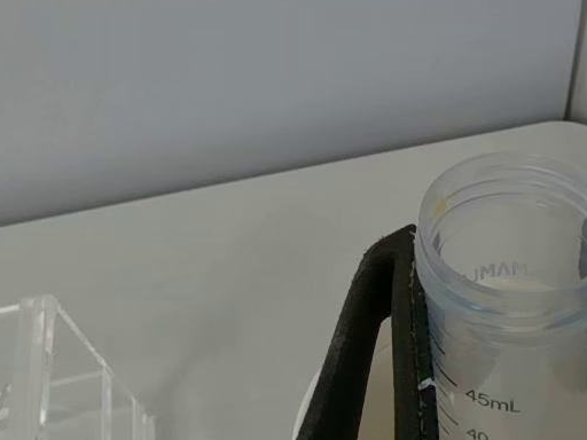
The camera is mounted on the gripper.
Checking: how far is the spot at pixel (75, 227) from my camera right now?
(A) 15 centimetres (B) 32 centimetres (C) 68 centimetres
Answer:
(B)
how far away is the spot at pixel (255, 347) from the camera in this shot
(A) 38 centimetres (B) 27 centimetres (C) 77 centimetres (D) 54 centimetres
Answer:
(B)
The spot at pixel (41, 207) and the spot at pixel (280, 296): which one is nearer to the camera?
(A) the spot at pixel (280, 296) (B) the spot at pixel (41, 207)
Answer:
(A)
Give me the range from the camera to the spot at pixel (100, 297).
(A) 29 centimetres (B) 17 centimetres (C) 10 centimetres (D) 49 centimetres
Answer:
(A)
